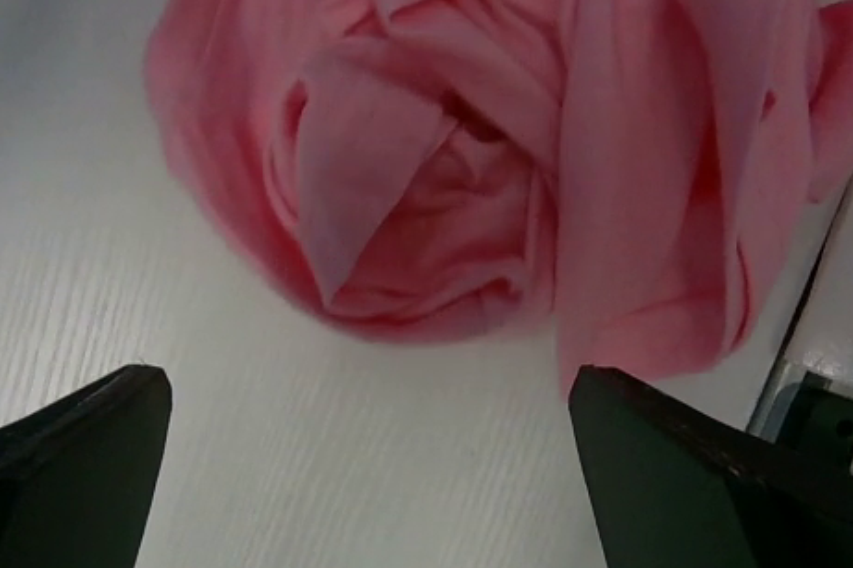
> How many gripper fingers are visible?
Two
> How much reach is still needed along the approach axis to get level with the point at x=487, y=100? A rough figure will do.
Around 11 centimeters.
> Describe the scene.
A crumpled pink cloth lies on a pale surface with a fine wood-like grain. Two dark gripper fingers reach in from the lower corners. Part of another object, pale and dark, shows at the right edge.
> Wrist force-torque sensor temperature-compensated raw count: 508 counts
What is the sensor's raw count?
508 counts
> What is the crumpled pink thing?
It is a piece of soft fabric, bunched up and folded.
> what sideways move puts the gripper in line with the point at x=487, y=100? A rough figure will do.
Right by 4 centimeters.
